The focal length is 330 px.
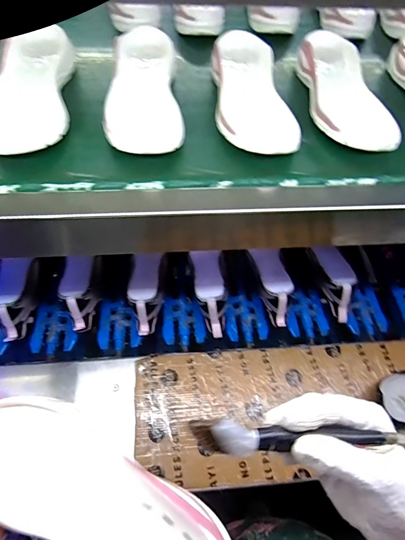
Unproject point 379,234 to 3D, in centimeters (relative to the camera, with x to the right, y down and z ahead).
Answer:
(39.3, -7.9, 74.4)

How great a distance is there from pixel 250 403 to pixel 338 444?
1.264 ft

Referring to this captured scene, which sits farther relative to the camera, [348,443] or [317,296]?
[317,296]

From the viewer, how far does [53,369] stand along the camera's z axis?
2.161ft

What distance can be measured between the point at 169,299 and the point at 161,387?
0.208 metres

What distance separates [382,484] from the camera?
0.768 feet

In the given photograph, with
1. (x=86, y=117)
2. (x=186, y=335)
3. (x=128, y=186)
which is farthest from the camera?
(x=186, y=335)

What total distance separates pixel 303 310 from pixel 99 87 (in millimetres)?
584

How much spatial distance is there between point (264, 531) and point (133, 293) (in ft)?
1.555

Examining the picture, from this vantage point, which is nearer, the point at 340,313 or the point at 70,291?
the point at 70,291

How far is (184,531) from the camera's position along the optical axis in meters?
0.257

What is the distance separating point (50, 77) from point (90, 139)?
0.105 meters

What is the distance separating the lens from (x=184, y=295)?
0.761 meters

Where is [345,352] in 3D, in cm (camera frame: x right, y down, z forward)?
(29.2, 16.8, 68.1)

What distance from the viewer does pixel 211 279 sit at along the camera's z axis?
696 millimetres

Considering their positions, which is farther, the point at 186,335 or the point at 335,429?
the point at 186,335

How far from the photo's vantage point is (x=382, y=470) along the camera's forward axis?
24.3 centimetres

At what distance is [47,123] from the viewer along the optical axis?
16.06 inches

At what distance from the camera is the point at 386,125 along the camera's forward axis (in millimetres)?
427

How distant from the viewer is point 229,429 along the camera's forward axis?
0.249 m

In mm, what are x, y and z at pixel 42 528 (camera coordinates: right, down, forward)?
(-126, 202, 262)

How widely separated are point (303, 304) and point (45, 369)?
1.845ft

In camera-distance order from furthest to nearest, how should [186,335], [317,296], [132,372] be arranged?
[317,296]
[186,335]
[132,372]
